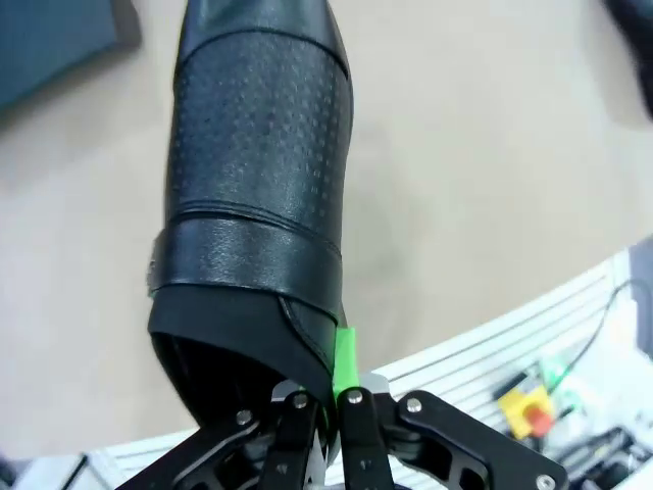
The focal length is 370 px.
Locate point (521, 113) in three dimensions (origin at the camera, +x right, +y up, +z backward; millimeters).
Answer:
(194, 137, -317)

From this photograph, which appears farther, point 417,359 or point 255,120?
point 417,359

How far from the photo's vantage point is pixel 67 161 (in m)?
0.29

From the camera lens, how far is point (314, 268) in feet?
0.38

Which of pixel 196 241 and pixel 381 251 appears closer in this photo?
pixel 196 241

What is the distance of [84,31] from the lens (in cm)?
20.9

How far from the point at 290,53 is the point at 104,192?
26.9 cm

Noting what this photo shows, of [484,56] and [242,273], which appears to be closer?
[242,273]

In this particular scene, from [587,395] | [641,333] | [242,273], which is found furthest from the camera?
[641,333]

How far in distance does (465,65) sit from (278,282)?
30.6 cm

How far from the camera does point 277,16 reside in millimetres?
117

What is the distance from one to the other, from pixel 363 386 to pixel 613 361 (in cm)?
56.7

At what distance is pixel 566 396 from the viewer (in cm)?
51.1

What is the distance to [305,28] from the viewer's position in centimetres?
12.0

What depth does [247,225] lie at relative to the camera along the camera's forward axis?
0.11 meters

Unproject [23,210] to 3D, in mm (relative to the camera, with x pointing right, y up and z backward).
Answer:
(-320, 43, -297)

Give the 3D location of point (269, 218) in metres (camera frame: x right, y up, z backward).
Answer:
(-0.017, 0.010, -0.111)

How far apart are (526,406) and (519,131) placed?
1.335 feet

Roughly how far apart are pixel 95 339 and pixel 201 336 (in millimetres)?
322

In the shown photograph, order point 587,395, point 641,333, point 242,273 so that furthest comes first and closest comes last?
point 641,333 → point 587,395 → point 242,273

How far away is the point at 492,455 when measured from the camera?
0.08 meters

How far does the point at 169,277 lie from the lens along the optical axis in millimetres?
104

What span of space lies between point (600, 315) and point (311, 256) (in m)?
0.64
